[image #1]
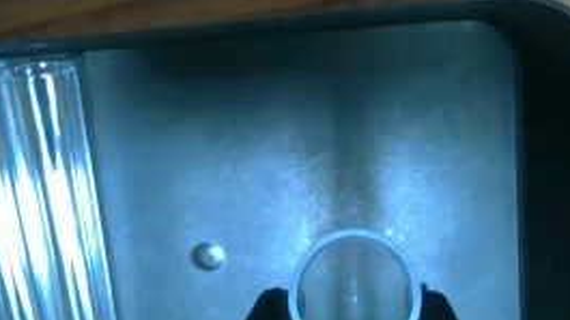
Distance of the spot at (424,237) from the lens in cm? 18.0 centimetres
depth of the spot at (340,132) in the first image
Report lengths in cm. 17.4 centimetres
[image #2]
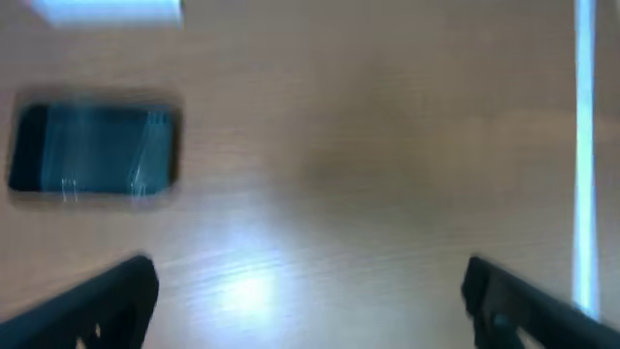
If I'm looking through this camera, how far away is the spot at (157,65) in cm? 44.3 centimetres
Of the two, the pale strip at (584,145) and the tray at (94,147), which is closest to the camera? the tray
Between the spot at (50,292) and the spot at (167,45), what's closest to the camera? the spot at (50,292)
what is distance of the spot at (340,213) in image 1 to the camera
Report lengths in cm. 18.0 centimetres
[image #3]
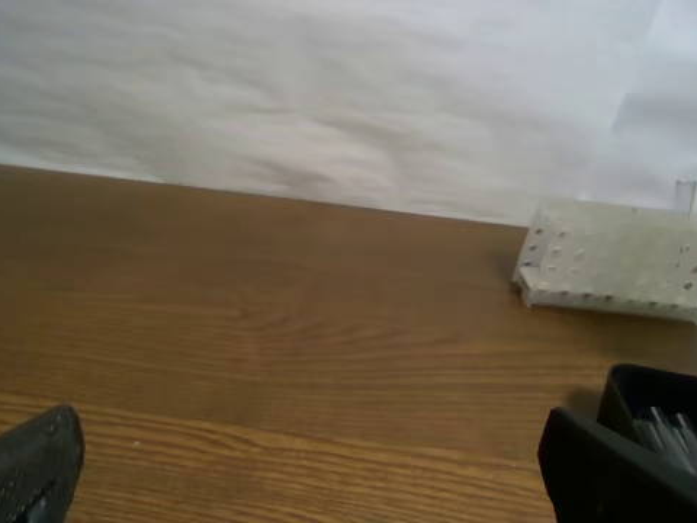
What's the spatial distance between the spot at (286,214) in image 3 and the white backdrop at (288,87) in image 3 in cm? 15.4 centimetres
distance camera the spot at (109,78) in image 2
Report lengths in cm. 43.3 centimetres
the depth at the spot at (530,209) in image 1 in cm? 17.2 centimetres
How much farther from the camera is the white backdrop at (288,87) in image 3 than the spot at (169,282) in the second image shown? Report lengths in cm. 16.8 centimetres
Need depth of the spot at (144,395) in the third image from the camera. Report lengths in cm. 31.3 centimetres
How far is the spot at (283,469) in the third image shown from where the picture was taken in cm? 28.2 centimetres
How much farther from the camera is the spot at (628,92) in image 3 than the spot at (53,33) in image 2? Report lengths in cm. 13.2 centimetres
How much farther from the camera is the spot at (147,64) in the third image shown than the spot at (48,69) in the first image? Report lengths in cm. 38.6 centimetres
